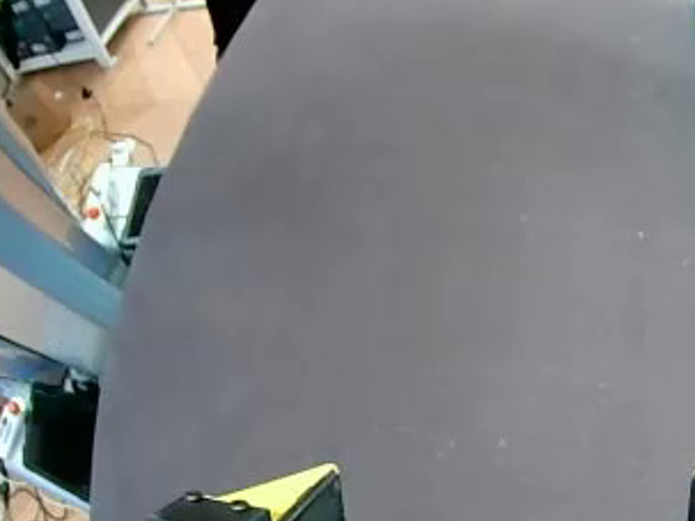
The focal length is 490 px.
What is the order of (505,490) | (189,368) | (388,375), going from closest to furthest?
(505,490) → (388,375) → (189,368)

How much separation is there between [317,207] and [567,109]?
28.9 centimetres

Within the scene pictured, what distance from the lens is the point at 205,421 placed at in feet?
1.323

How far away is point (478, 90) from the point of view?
0.500 m

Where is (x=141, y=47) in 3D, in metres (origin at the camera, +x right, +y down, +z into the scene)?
(-0.971, -0.898, 1.834)

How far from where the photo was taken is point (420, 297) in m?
0.415

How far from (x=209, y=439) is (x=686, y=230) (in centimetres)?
50.0

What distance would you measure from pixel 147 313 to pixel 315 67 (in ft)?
1.069

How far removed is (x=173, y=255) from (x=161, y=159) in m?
1.211

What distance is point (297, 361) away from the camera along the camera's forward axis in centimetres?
41.0

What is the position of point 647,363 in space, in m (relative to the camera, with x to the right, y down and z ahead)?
(0.258, 0.090, 0.354)

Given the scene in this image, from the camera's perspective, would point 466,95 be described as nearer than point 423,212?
No

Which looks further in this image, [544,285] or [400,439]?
[544,285]

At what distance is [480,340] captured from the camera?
15.37 inches

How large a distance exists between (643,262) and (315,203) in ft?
1.054

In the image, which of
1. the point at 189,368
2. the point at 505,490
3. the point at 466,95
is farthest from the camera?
the point at 466,95

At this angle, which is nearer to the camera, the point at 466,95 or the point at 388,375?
the point at 388,375

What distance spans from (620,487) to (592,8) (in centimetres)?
60.6

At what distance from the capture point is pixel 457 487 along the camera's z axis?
34.7 cm

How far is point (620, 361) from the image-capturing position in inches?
14.17

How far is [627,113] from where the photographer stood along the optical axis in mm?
463

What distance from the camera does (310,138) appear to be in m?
0.503

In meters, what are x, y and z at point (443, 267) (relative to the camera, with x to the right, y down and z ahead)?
(0.085, 0.006, 0.422)
